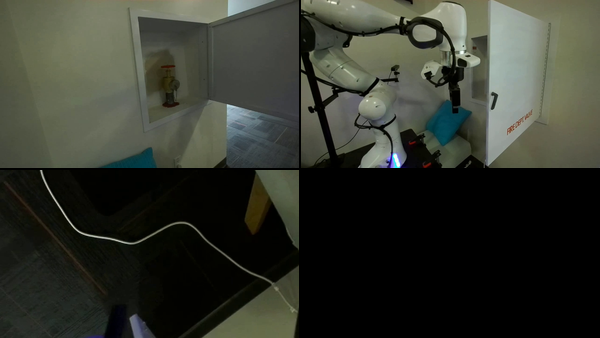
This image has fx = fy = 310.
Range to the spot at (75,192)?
1.29 m

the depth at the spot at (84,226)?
1.33 m

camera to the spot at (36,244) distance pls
1.32 m

